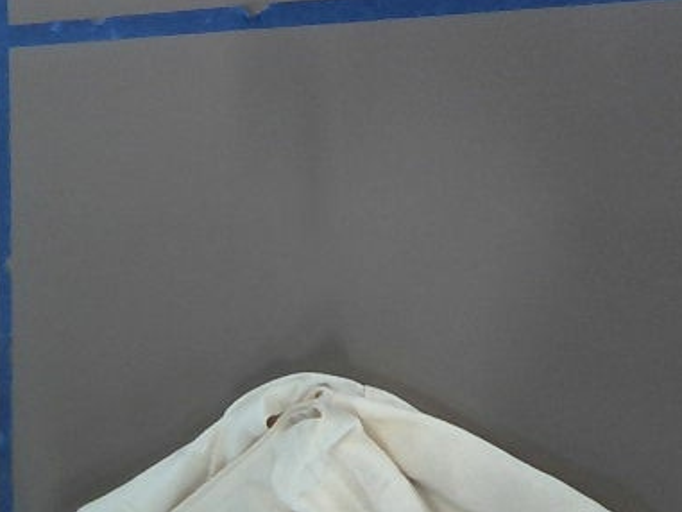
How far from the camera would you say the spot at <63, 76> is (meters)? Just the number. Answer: 0.364
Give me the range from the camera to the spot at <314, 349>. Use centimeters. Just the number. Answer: 33.2
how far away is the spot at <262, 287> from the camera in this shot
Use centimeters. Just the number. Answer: 33.8
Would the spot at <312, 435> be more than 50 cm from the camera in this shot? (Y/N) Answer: N.
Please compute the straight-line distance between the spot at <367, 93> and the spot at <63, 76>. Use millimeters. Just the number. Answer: 143
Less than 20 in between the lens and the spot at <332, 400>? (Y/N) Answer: Y.
